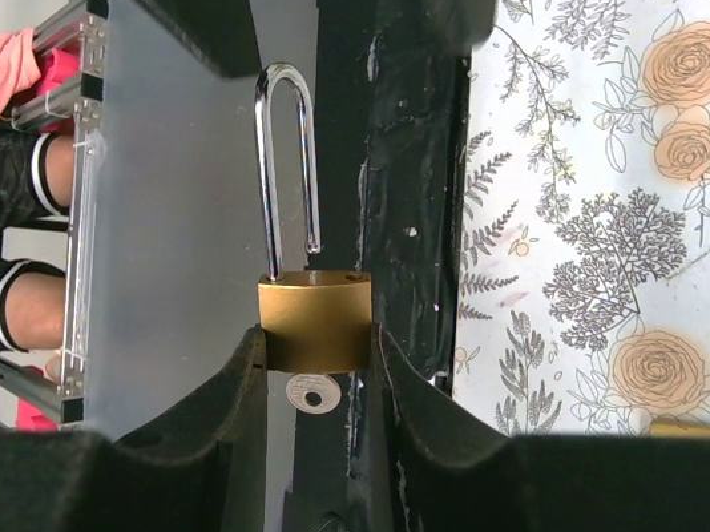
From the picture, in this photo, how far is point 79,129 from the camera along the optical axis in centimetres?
68.9

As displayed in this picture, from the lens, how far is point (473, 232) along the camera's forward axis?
0.320 m

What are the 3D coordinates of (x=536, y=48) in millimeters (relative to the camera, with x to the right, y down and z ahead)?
(103, -123, 301)

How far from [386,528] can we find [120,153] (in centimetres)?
62.9

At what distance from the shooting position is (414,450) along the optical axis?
0.222 ft

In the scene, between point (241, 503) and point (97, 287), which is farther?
point (97, 287)

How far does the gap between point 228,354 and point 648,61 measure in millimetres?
375

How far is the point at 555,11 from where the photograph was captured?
11.66 inches

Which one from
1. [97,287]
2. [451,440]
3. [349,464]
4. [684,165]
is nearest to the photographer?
[451,440]

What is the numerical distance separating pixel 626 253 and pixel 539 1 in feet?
0.495

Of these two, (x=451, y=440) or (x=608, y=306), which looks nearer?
(x=451, y=440)

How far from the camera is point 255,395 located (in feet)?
0.311

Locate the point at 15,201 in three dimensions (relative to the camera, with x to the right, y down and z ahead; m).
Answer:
(-0.528, -0.101, 0.782)

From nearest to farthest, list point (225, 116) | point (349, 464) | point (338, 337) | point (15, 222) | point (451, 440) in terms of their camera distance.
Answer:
point (451, 440)
point (338, 337)
point (349, 464)
point (225, 116)
point (15, 222)

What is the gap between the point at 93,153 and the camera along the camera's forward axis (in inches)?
26.12

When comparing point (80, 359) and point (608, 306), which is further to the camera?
point (80, 359)

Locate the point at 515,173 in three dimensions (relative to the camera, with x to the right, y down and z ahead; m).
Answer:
(0.092, -0.053, 0.306)

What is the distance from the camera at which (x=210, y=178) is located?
49.5 cm

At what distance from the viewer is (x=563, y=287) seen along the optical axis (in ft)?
0.938

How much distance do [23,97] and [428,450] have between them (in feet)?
3.088

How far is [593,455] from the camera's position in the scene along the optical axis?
0.034 meters

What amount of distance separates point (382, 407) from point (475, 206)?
243 millimetres

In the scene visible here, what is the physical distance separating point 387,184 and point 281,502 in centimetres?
26.4
